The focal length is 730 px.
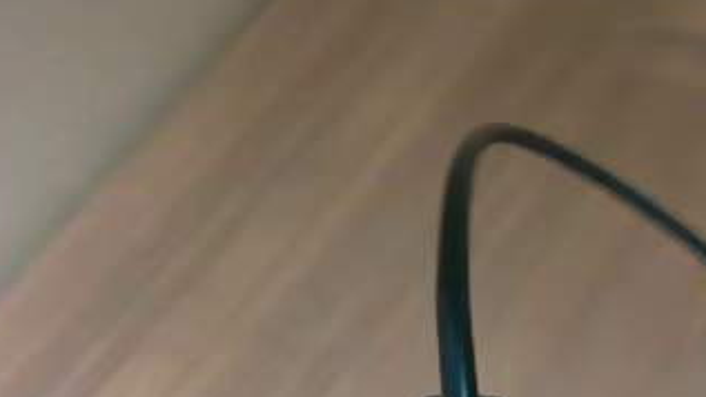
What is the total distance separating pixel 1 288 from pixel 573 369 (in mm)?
372

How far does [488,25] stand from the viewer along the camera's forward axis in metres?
0.420

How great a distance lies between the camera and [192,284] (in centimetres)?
41.8

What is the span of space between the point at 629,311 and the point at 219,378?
0.661 feet

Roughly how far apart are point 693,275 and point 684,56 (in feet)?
0.399

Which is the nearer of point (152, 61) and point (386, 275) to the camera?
point (386, 275)

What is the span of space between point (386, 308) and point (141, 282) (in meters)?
0.163

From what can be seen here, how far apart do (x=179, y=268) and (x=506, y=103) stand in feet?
0.675

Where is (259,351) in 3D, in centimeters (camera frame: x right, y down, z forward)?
(-4.4, 7.4, 37.0)

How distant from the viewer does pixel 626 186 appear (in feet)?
1.030

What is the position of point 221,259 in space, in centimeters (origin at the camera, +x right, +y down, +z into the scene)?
(-7.1, 3.3, 41.9)

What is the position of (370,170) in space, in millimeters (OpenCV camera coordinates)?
(11, -16, 401)

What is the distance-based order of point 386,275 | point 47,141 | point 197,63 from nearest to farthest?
point 386,275, point 47,141, point 197,63

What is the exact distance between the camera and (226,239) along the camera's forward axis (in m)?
0.426

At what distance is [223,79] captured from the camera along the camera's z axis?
0.516 meters

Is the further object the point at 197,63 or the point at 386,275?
the point at 197,63

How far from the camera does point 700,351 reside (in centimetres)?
26.5

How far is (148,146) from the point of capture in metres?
0.511

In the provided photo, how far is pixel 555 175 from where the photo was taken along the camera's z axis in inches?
13.44

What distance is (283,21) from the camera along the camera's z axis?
0.522 meters

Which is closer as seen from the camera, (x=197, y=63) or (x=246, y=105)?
(x=246, y=105)

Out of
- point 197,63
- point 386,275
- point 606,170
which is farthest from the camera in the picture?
point 197,63

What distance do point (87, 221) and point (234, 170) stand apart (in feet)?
0.358
